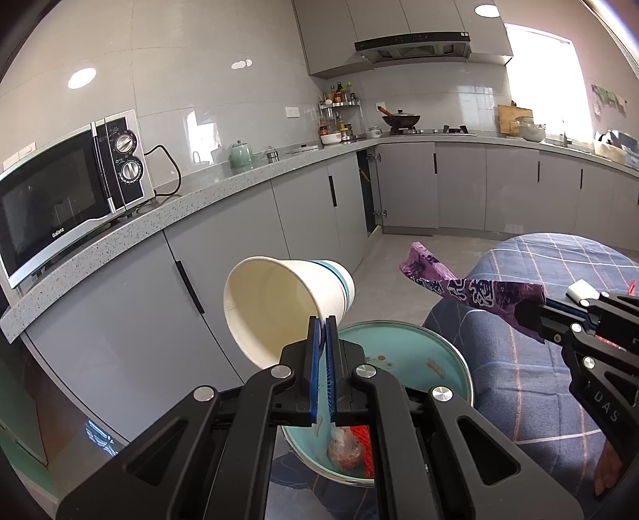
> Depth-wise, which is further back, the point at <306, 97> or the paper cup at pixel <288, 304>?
point at <306, 97>
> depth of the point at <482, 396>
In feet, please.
0.6
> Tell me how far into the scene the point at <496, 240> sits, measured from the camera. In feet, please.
5.1
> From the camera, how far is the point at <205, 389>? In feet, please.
0.2
